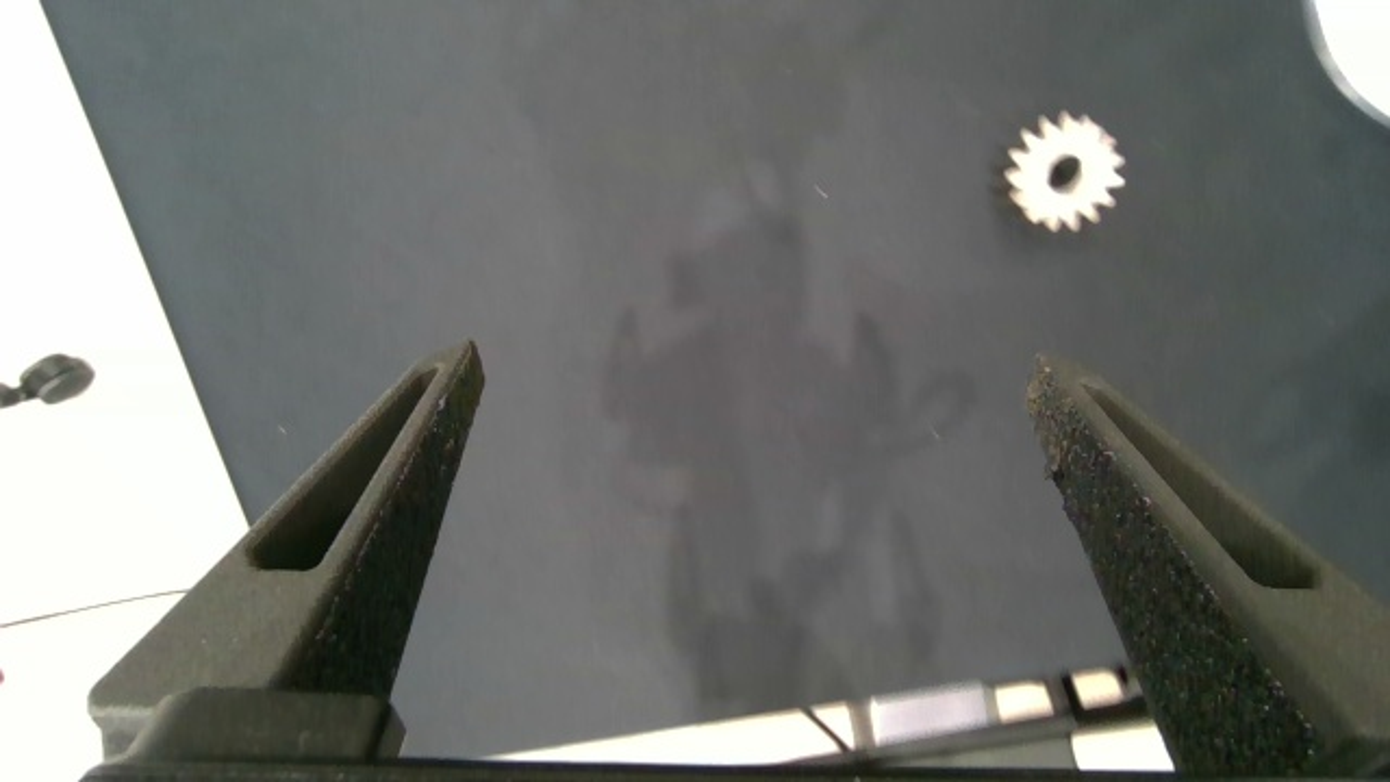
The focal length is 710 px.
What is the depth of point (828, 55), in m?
0.293
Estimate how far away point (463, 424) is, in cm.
11.7
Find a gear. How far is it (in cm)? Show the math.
Pixel: (1065, 177)
Opposite edges: (1022, 130), (1097, 206)
Size in the image = √((1097 − 1022)² + (206 − 130)²) = 107 px
Real size ≈ 4.2 cm
Distance = focal length × real size / size in the image = 710 × 4.2 / 107 = 27.9 cm
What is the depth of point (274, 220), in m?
0.322
